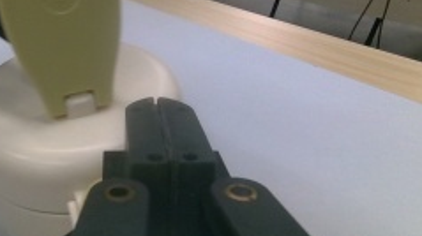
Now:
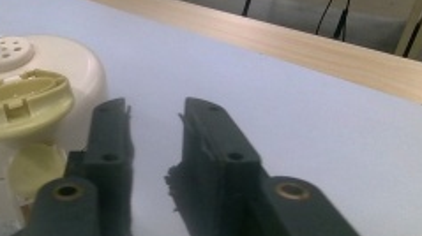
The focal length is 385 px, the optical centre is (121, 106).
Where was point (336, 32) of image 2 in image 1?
[367, 40]
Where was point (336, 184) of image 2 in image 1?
[415, 221]
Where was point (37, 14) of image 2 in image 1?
hidden
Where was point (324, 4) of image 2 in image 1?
[357, 11]
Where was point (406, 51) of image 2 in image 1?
out of view
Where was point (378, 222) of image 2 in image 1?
out of view
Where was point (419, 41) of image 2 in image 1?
out of view
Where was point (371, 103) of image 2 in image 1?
out of view
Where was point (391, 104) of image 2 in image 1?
out of view
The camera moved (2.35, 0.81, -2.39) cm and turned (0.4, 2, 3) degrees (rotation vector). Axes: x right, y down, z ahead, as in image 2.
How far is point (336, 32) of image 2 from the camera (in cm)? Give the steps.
Match in image 1: (367, 40)
Lens distortion: small
Corrected for the turn = (367, 40) rotated by (-0.4, -2, -3) degrees = (345, 32)
Parallax in x = 345 − 336 = 9 px, too small to triangulate
Depth ≈ 162.2 cm
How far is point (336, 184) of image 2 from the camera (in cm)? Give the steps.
Match in image 1: (415, 221)
Lens distortion: small
Corrected for the turn = (415, 221) rotated by (-0.4, -2, -3) degrees = (400, 206)
Parallax in x = 400 − 336 = 64 px
Pixels from centre = 400 − 121 = 279 px
Depth = (focal length × move right − pixels from centre × move ahead) / parallax = (385 × 2.35 − 279 × (-2.39)) / 64 = (904.75 − (-666.81)) / 64 = 1571.56 / 64 = 24.6 cm
